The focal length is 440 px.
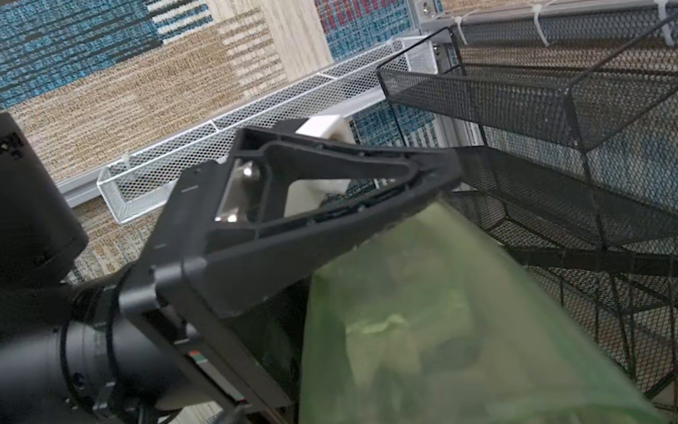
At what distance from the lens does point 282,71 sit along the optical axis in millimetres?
632

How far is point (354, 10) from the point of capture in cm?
64.5

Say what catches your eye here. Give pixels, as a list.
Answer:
- translucent green cup (444, 339)

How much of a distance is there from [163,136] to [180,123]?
2.8 cm

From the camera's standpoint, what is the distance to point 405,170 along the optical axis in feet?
0.478

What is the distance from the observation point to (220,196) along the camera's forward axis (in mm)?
148

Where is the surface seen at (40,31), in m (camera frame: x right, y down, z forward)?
(-0.351, -0.199, 0.520)

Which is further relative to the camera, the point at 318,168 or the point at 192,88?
the point at 192,88

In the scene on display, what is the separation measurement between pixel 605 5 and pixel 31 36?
60.9 centimetres

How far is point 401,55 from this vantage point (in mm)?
596

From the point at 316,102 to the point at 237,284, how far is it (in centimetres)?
51.5

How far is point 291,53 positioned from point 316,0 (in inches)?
3.10

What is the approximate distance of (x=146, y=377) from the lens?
0.168m

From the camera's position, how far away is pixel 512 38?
48.5 cm

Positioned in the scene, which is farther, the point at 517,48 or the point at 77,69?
the point at 77,69

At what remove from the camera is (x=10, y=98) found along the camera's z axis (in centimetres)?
53.0

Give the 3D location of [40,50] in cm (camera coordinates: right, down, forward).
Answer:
(-35.4, -18.0, 52.5)

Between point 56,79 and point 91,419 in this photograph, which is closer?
point 91,419
